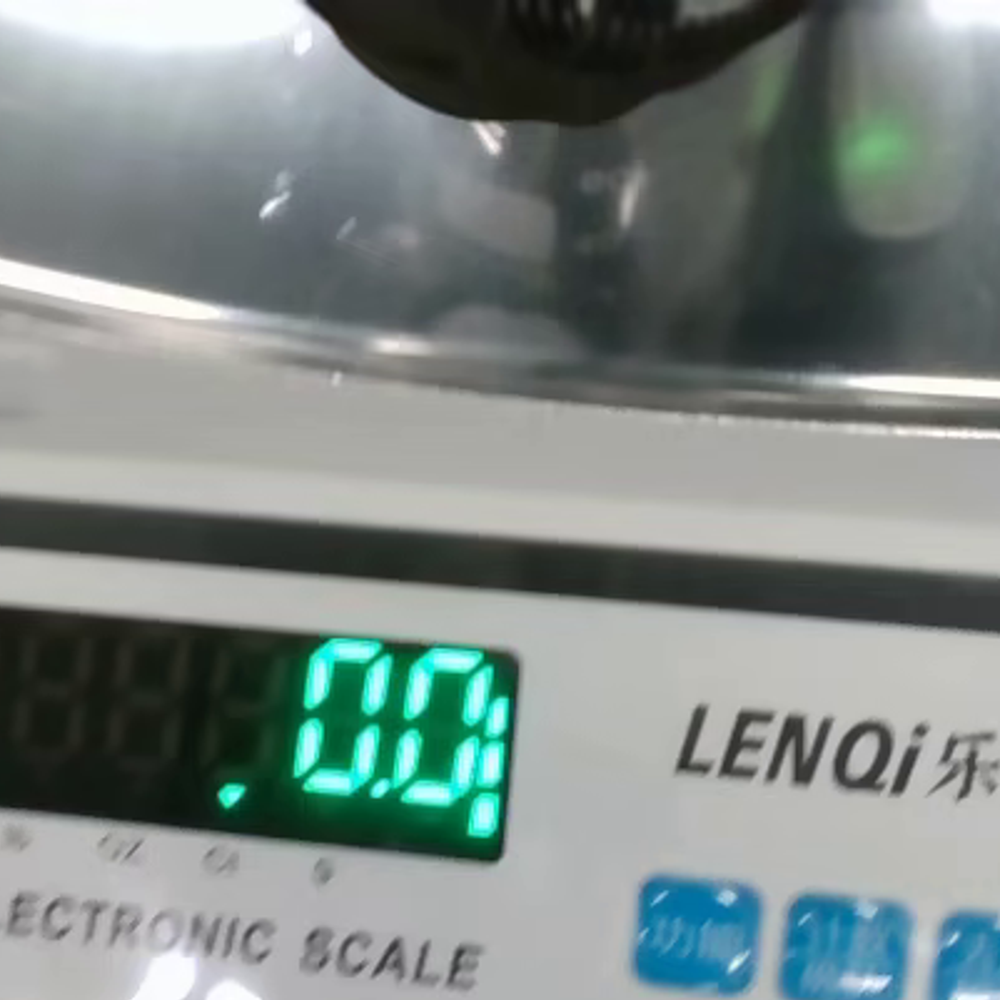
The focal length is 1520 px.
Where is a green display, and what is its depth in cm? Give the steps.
Pixel: (360, 741)
Edge pixels: (181, 825), (198, 627)
Size in pixels = √((198 − 181)² + (825 − 627)²) = 199 px
Real size ≈ 2.4 cm
Distance = focal length × real size ÷ size in pixels = 1520 × 2.4 ÷ 199 = 18.3 cm
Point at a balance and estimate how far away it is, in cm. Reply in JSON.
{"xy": [305, 572], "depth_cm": 17.2}
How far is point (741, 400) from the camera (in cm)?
16.3
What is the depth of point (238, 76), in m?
0.17
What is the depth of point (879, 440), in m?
0.16
